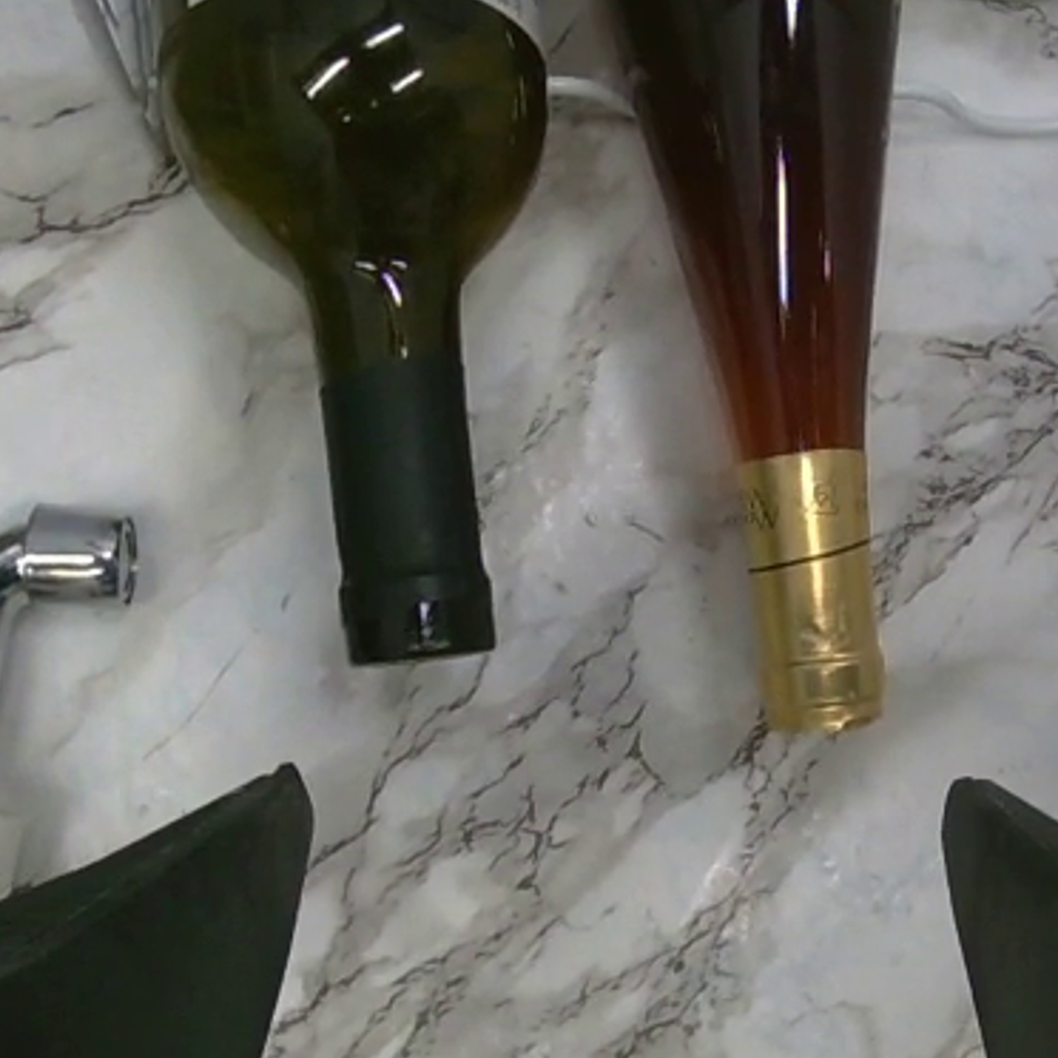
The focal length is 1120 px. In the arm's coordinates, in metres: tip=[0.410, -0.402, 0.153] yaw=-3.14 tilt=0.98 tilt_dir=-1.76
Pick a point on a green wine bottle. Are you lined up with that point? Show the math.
Green wine bottle: pixel (354, 106)
Spot straight below the gripper: (498, 779)
Gap right in the image ≈ -0.038 m
Gap up in the image ≈ 0.121 m
Image right, in the arm's axes = (cos(yaw), sin(yaw)) = (cos(-3.14), sin(-3.14)) = (-1.000, -0.002)
Image up, in the arm's axes = (-sin(yaw), cos(yaw)) = (0.002, -1.000)
Move = gap right × image right + gap up × image up = -0.038 × (-1.000, -0.002) + 0.121 × (0.002, -1.000) = (0.038, -0.121) m
New position = tip + move = (0.410, -0.402) + (0.038, -0.121) = (0.448, -0.523) m
Distance to move = √(0.038² + (-0.121)²) = 0.127 m
Lined up (within 0.02 m)? 0.127 ≥ 0.02, so no
